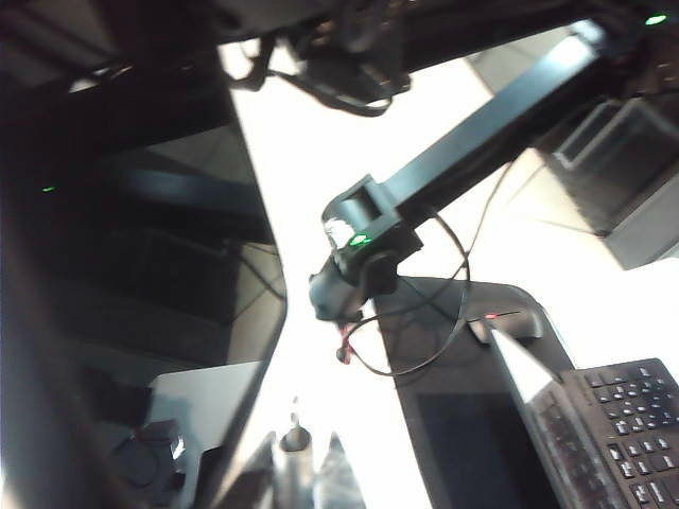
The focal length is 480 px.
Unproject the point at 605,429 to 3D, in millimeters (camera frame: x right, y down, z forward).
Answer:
(279, 189, 525)

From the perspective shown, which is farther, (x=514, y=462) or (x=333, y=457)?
(x=514, y=462)

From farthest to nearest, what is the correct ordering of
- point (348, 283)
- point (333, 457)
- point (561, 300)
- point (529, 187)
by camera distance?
point (529, 187)
point (561, 300)
point (348, 283)
point (333, 457)

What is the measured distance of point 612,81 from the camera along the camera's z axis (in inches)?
14.29

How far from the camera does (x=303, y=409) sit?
41.2cm

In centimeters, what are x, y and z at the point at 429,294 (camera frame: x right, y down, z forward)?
(10.0, 4.8, 59.6)

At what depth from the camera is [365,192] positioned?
42.1 centimetres

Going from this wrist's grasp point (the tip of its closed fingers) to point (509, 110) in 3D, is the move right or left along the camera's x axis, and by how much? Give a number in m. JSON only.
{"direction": "right", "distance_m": 0.133}

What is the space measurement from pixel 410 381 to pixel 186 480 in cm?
23.1

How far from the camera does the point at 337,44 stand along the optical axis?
240mm

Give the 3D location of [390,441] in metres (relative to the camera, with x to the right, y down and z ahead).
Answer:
(0.038, 0.166, 0.431)

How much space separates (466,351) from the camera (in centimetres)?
55.5

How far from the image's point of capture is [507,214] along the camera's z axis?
2.37 m

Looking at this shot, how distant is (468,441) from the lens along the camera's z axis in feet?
1.53

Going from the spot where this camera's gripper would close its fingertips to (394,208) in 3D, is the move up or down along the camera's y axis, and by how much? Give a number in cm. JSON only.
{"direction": "up", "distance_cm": 7.7}

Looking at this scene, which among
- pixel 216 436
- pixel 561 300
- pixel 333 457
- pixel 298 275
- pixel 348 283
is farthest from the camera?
pixel 561 300

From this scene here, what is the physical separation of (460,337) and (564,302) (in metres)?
0.28

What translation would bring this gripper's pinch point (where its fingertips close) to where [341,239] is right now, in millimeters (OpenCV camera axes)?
(3, -52, 314)

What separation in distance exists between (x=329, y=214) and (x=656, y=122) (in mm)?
2931

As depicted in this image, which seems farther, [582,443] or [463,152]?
[582,443]

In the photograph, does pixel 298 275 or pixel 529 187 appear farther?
pixel 529 187

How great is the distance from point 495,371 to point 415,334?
10.7 cm

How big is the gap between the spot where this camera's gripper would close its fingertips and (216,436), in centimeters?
30.2

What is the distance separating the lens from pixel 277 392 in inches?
16.23

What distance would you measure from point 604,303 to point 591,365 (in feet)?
0.60

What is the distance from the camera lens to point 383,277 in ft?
1.42

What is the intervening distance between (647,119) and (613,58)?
2.85 m
